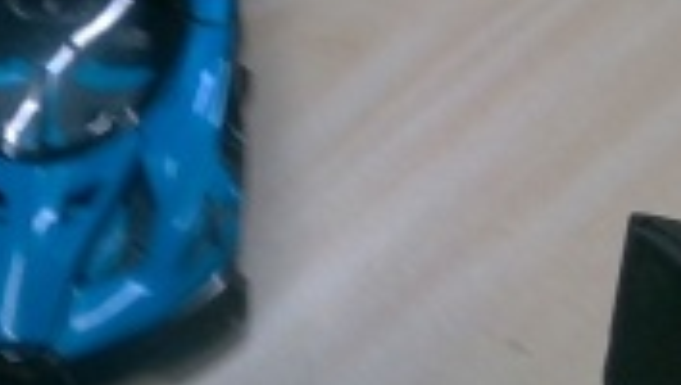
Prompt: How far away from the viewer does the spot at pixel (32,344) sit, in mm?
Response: Roughly 122mm.

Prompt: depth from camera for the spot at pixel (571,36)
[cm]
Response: Roughly 19.4cm.

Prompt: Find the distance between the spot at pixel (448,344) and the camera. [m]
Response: Roughly 0.147m.

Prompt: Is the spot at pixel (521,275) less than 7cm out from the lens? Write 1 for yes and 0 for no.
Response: 0

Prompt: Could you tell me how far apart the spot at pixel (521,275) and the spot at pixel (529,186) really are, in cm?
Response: Roughly 2.0cm.

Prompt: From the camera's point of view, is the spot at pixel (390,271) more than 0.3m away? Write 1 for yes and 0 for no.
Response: 0

